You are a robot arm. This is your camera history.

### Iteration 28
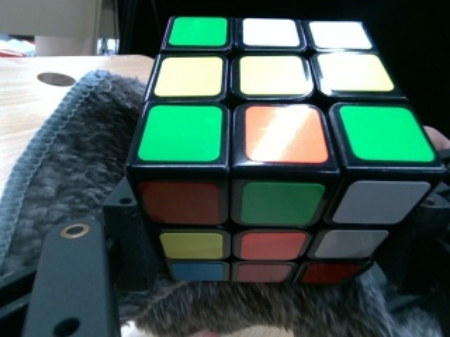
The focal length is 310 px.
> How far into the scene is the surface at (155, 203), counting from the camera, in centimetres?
Maybe 7.0 cm.
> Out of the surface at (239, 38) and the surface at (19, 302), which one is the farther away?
It's the surface at (239, 38).
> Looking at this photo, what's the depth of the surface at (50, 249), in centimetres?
Somewhere near 6.4 cm.
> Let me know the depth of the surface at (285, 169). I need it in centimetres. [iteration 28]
Approximately 6.2 cm.

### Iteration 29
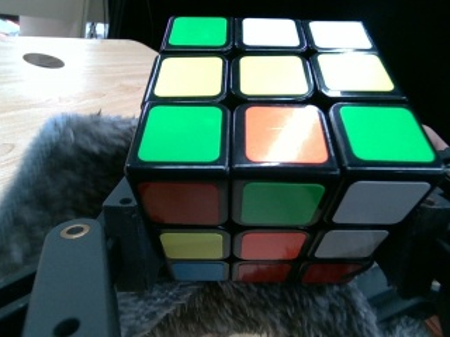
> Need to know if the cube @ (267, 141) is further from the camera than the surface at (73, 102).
Nope.

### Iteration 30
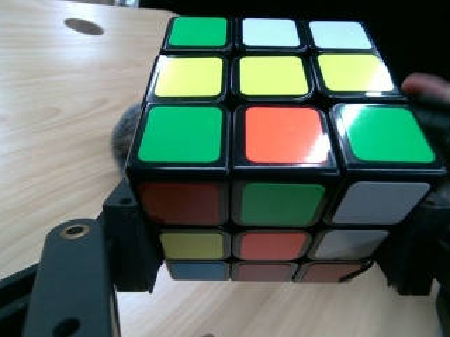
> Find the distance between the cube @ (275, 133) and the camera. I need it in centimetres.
The camera is 6.7 cm from the cube @ (275, 133).

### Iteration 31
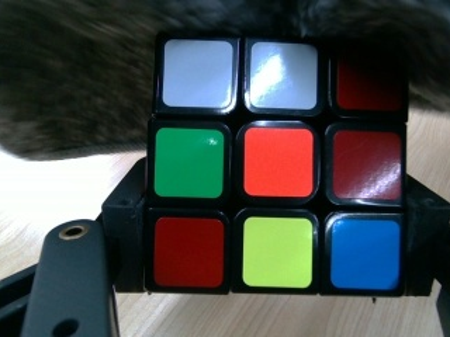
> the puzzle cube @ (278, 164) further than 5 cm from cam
Yep.
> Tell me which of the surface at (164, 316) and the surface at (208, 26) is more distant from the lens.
That would be the surface at (164, 316).
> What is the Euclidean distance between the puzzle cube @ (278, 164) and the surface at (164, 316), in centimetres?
It comes to 11.7 cm.
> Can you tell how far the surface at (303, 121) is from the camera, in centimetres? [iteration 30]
About 6.9 cm from the camera.

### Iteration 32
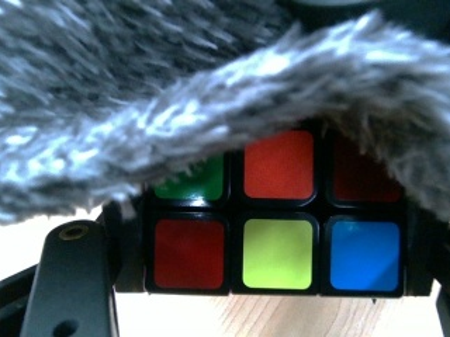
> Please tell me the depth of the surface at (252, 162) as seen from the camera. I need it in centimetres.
Estimated at 7.5 cm.
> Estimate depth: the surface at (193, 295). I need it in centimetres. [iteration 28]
13.9 cm.
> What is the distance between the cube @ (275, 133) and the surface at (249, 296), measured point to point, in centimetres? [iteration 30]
Around 16.2 cm, point to point.
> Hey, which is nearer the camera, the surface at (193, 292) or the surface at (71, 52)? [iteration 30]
The surface at (193, 292), by the look of it.
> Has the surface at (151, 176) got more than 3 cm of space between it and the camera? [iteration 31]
Yep.
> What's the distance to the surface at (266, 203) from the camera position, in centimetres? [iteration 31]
I'd say 7.4 cm.
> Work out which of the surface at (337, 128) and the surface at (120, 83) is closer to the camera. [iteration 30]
The surface at (337, 128) is closer.
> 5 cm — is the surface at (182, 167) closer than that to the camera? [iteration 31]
Nope.
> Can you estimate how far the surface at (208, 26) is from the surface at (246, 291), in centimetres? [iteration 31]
roughly 6.4 cm
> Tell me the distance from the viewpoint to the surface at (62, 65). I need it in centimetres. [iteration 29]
Roughly 42.6 cm from the viewpoint.
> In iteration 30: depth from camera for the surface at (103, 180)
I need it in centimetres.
About 22.8 cm from the camera.
